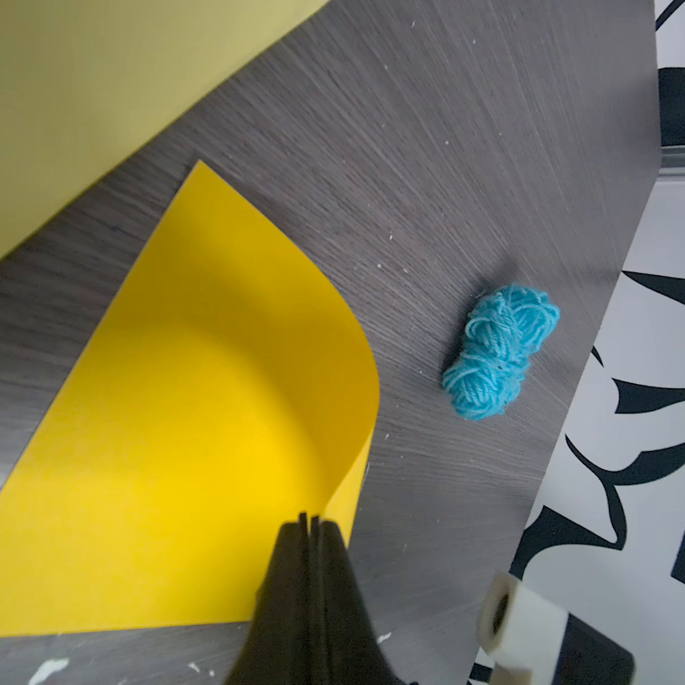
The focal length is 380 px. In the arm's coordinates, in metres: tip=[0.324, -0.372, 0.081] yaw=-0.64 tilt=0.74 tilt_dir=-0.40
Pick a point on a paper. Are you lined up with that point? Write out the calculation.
Paper: pixel (187, 446)
Where the gripper would land if it went straight down: (190, 440)
Offset right in the picture ≈ -0.001 m
Offset up in the picture ≈ -0.002 m
Picture right, in the arm's axes = (cos(yaw), sin(yaw)) = (cos(-0.64), sin(-0.64)) = (0.802, -0.597)
Picture up, in the arm's axes = (-sin(yaw), cos(yaw)) = (0.597, 0.802)
Move = offset right · picture right + offset up · picture up = -0.001 · (0.802, -0.597) + (-0.002) · (0.597, 0.802) = (-0.002, -0.001) m
Target = tip + move = (0.324, -0.372) + (-0.002, -0.001) = (0.322, -0.373) m
Distance to move = √((-0.002)² + (-0.001)²) = 0.002 m
Lined up (within 0.02 m)? 0.002 < 0.02, so yes
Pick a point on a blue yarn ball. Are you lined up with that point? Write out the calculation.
Blue yarn ball: pixel (502, 356)
Where the gripper would land if it went straight down: (190, 440)
Offset right in the picture ≈ 0.183 m
Offset up in the picture ≈ -0.007 m, ignoring height (the point only appears above the landing spot because of the viewpoint)
Picture right, in the arm's axes = (cos(yaw), sin(yaw)) = (cos(-0.64), sin(-0.64)) = (0.802, -0.597)
Picture up, in the arm's axes = (-sin(yaw), cos(yaw)) = (0.597, 0.802)
Move = offset right · picture right + offset up · picture up = 0.183 · (0.802, -0.597) + (-0.007) · (0.597, 0.802) = (0.143, -0.115) m
Target = tip + move = (0.324, -0.372) + (0.143, -0.115) = (0.467, -0.487) m
Distance to move = √(0.143² + (-0.115)²) = 0.184 m
Lined up (within 0.02 m)? 0.184 ≥ 0.02, so no
